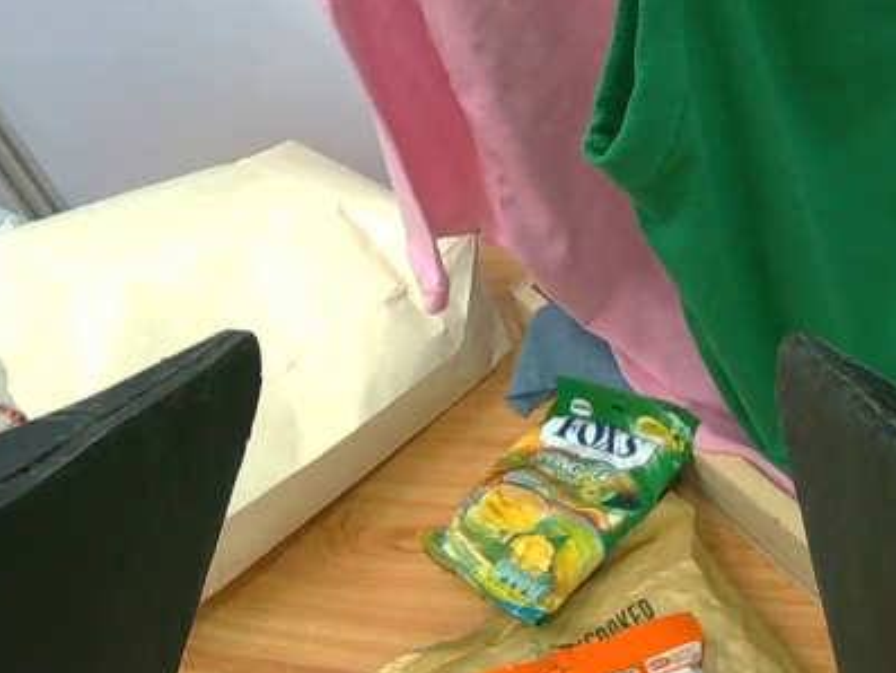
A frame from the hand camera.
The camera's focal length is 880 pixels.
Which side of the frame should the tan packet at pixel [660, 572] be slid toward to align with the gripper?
Left.
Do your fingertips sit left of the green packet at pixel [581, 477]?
Yep.
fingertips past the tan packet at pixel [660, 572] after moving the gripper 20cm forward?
Yep.
